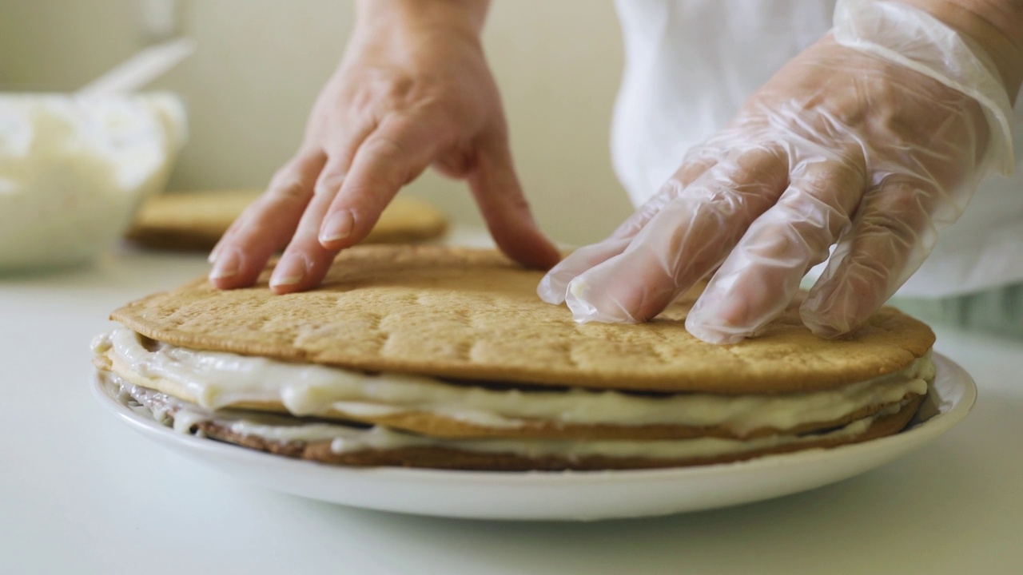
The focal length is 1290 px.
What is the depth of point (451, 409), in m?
0.408
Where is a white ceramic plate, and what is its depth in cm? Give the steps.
Position in the image: (566, 483)
Opposite edges: (117, 415), (965, 415)
Span in the image = 965 - 117 = 848 px
Real span ≈ 26.0 cm
Depth = focal length · real span / span in the image = 1290 · 26.0 / 848 = 39.6 cm
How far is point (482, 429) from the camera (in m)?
0.403
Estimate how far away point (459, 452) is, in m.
0.410
